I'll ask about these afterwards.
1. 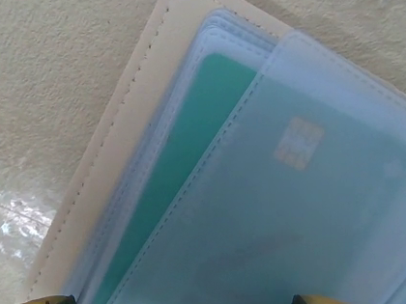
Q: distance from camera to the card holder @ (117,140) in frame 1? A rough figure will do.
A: Estimated at 10 cm.
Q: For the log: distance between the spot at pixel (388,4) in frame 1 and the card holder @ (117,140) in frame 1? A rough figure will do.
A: Roughly 7 cm.
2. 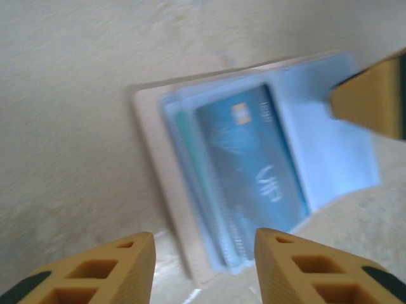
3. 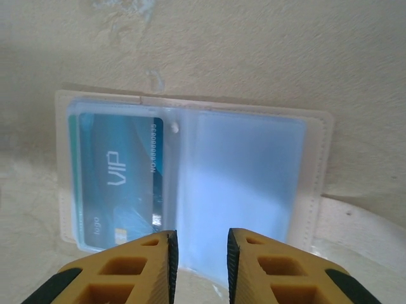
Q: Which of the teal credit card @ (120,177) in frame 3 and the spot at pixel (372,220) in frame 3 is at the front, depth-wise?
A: The spot at pixel (372,220) in frame 3 is closest.
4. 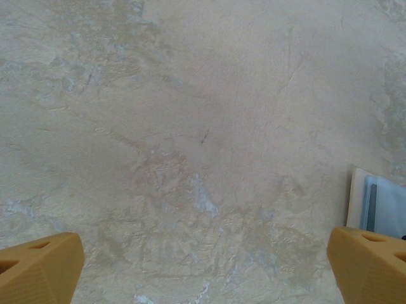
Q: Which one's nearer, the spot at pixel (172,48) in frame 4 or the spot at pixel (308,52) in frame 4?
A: the spot at pixel (172,48) in frame 4
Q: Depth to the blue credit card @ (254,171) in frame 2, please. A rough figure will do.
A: Depth: 14 cm.
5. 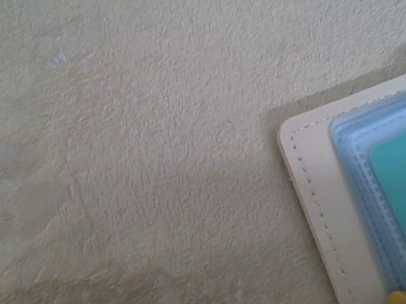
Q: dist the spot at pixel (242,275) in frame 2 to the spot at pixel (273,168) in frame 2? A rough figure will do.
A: About 7 cm apart.
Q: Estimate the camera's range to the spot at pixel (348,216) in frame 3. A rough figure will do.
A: The camera is 12 cm from the spot at pixel (348,216) in frame 3.
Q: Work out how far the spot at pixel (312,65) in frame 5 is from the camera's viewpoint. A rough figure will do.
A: The camera is 10 cm from the spot at pixel (312,65) in frame 5.
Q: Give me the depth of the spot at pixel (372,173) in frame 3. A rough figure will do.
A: About 12 cm from the camera.
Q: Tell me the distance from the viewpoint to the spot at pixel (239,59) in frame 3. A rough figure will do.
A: 13 cm from the camera.
